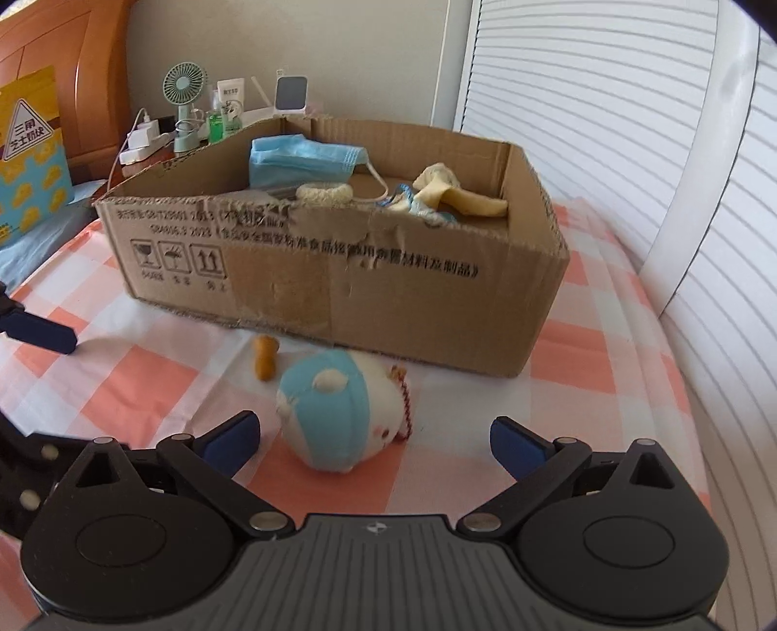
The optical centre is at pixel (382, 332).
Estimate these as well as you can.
Give the 3D coordinates of the round plush toy relative to the camera origin, in metres, with the axis convention x right, y down, z forward.
(-0.012, 0.025, 0.119)

